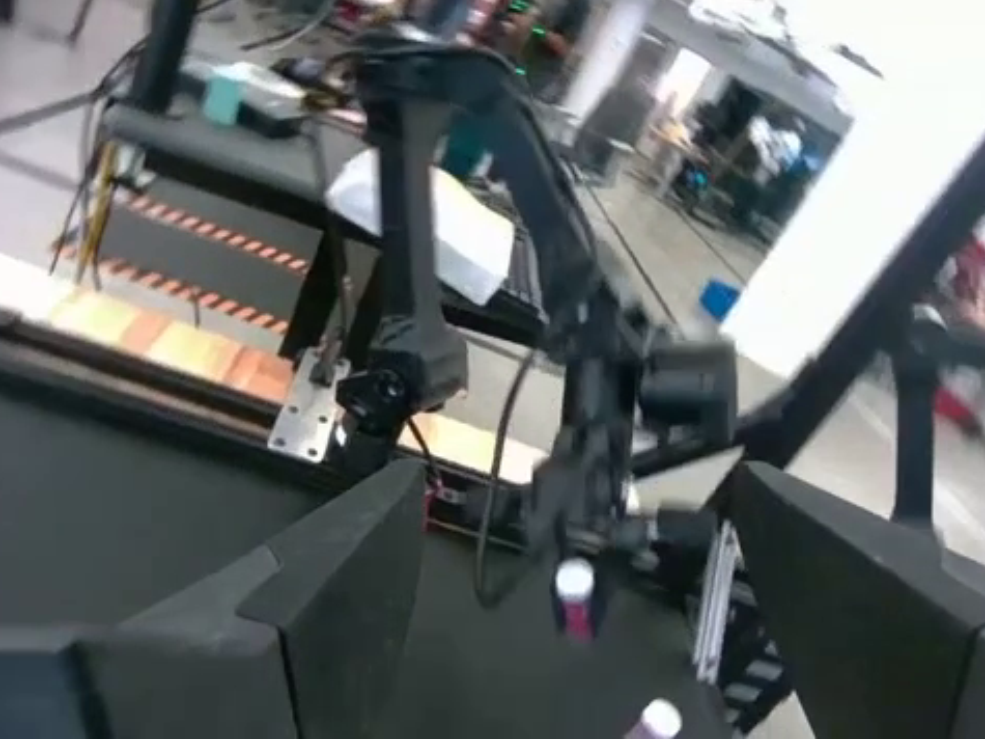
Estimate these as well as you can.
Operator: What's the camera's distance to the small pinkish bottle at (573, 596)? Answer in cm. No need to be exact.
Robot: approximately 47cm
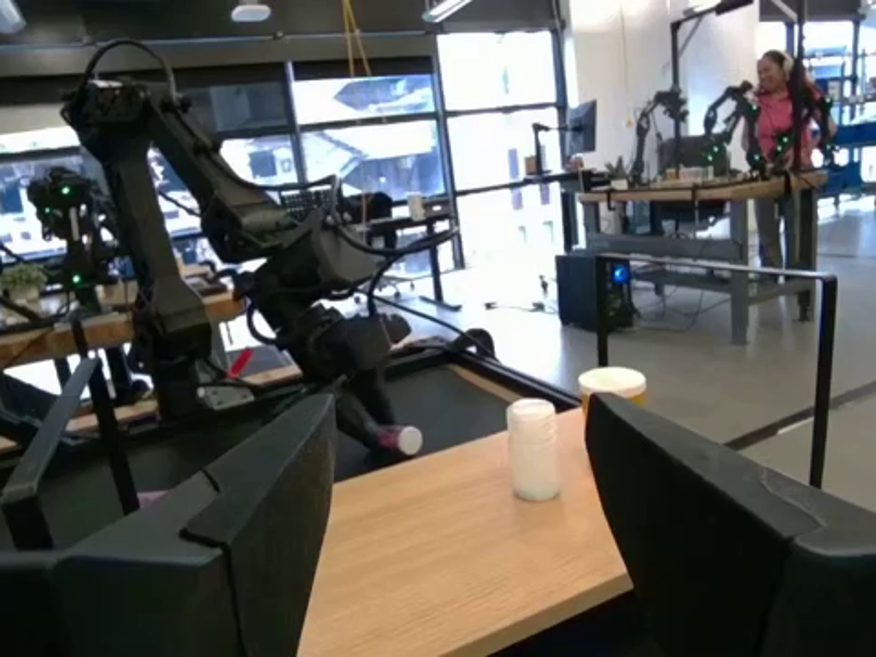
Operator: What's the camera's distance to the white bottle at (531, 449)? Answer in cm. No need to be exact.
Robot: approximately 42cm
